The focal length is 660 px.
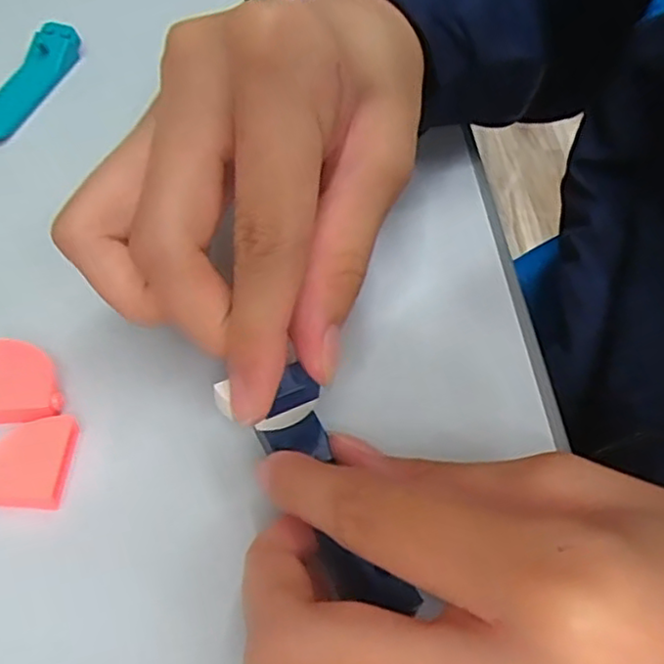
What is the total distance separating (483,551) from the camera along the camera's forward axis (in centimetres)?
11.4

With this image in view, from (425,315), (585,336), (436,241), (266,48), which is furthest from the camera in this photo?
(585,336)

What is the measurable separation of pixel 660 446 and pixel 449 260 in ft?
0.310

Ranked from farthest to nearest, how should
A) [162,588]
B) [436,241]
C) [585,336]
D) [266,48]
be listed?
[585,336], [436,241], [162,588], [266,48]

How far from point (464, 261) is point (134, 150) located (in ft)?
0.405

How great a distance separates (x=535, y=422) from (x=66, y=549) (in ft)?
0.446

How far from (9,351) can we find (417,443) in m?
0.123

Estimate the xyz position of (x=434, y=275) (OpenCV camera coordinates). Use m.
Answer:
(0.036, -0.020, 0.232)

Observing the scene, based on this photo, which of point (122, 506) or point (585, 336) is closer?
point (122, 506)

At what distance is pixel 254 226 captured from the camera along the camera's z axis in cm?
15.1

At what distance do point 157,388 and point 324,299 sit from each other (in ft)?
0.206

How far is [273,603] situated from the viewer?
0.127m

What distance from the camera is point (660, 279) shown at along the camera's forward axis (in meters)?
0.257

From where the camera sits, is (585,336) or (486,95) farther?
(585,336)

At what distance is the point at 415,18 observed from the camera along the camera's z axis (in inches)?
7.90

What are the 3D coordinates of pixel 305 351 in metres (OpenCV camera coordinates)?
(-0.007, 0.005, 0.164)

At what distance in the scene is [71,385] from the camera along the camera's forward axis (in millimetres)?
192

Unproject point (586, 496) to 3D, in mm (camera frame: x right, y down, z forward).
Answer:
(56, 36, 145)

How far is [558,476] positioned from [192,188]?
10.9 centimetres

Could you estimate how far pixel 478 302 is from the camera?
0.740 feet

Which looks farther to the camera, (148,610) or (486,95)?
(486,95)

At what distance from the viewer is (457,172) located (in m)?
0.264

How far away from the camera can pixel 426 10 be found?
0.204m
